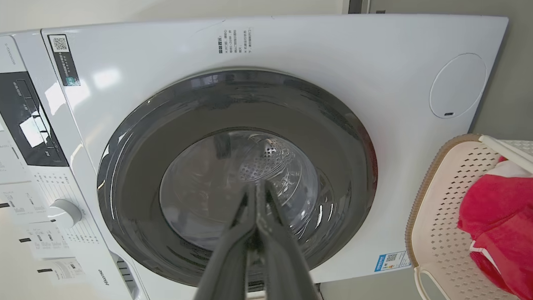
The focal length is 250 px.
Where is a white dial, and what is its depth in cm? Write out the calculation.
Pixel: (63, 213)
Edges: (53, 203), (75, 224)
Span in the image = sqrt((75 - 53)^2 + (224 - 203)^2) = 30 px
Real span: about 5.6 cm
Distance from the camera = focal length * real span / span in the image = 250 * 5.6 / 30 = 46.7 cm
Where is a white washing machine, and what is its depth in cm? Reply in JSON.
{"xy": [160, 111], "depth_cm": 33.3}
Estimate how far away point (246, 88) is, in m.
0.322
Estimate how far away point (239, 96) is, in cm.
32.9
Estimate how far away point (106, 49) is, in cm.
33.2
